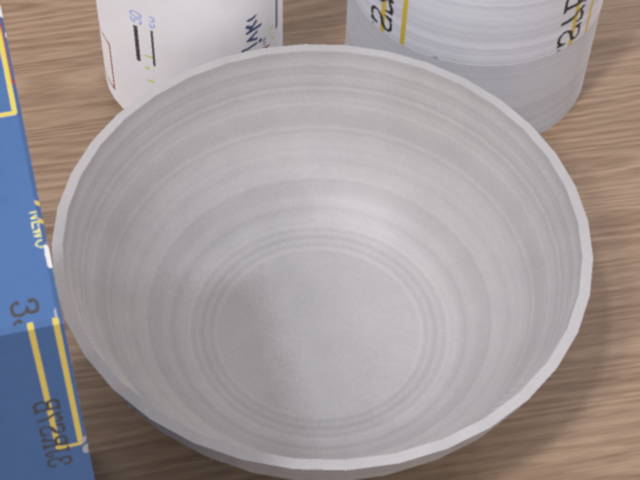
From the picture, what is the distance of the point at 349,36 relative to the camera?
505 millimetres

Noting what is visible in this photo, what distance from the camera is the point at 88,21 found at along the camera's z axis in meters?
0.532

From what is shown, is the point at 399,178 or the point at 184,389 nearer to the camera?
the point at 184,389

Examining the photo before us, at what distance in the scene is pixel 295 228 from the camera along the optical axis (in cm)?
46.6

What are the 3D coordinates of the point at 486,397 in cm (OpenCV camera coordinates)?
(4.7, 4.5, 40.8)

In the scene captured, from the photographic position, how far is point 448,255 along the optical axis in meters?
0.454

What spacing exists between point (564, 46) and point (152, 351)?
0.555ft

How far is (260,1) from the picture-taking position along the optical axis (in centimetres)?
46.0

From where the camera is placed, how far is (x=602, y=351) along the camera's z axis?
446 mm

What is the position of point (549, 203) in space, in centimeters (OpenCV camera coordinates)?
(6.8, -1.1, 42.6)

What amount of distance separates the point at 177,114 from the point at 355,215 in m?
0.068

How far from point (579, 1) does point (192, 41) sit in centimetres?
12.5

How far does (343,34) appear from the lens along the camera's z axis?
53.1 cm

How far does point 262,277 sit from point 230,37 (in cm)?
7.8

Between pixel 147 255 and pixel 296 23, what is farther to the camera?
pixel 296 23

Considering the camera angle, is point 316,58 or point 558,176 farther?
point 316,58

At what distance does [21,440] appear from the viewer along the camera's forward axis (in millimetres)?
259

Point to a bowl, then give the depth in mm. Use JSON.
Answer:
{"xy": [322, 260], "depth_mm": 460}
